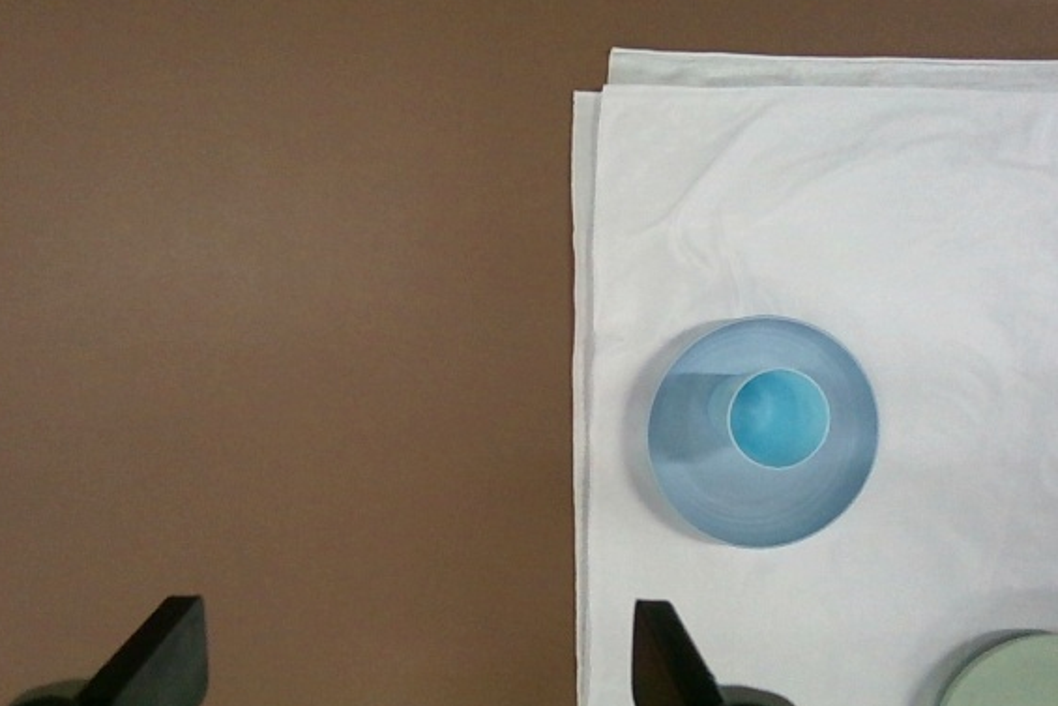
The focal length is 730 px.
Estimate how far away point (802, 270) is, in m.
0.617
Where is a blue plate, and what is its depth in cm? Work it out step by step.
Location: (748, 504)
Edges: (681, 514), (845, 350)
Apparent size = sqrt((845 - 681)**2 + (514 - 350)**2) = 232 px
True size ~ 19.8 cm
Distance = focal length * true size / apparent size = 730 * 19.8 / 232 = 62.3 cm
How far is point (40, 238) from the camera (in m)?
0.622
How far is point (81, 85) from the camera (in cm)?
61.1
